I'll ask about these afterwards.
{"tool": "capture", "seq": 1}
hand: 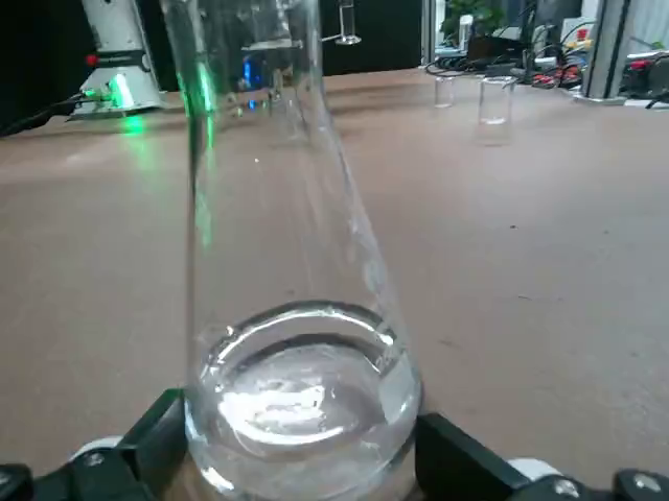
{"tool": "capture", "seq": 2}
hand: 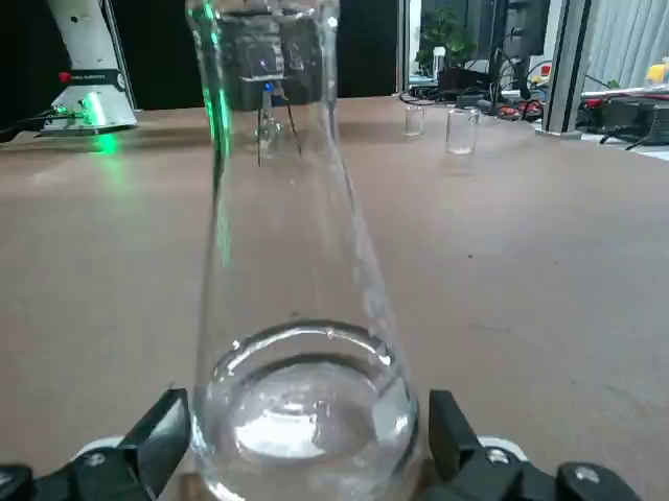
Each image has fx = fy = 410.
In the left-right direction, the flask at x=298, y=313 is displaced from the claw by 1.0 cm to the left.
